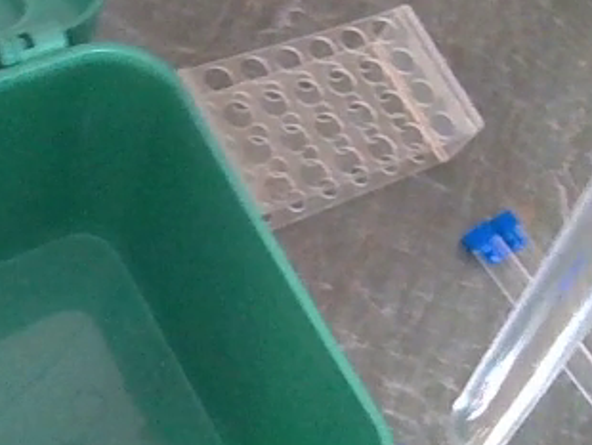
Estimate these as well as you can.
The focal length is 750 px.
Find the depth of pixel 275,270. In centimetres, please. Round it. Looking through the camera, pixel 275,270 is about 21 cm away.
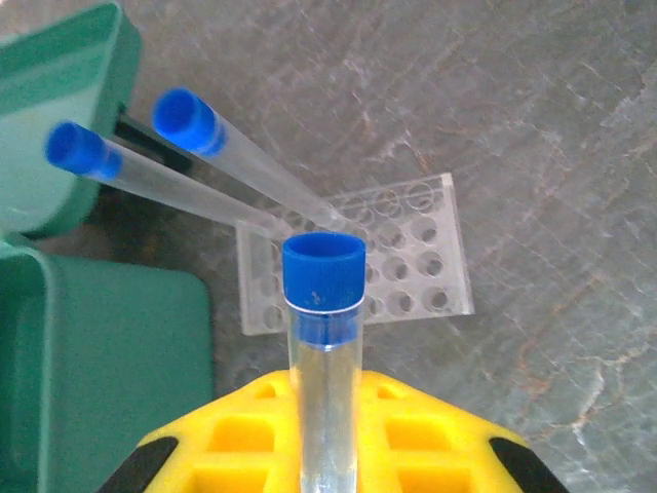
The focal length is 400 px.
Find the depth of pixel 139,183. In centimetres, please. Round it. Looking through the camera, pixel 139,183 is about 15 cm away.
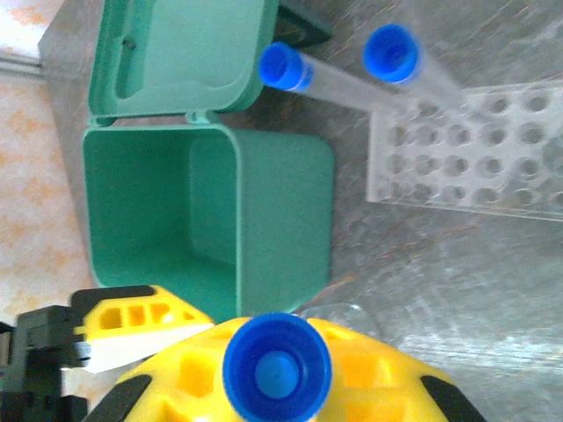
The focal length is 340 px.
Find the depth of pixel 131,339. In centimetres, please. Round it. Looking through the camera, pixel 131,339 is about 17 cm away.
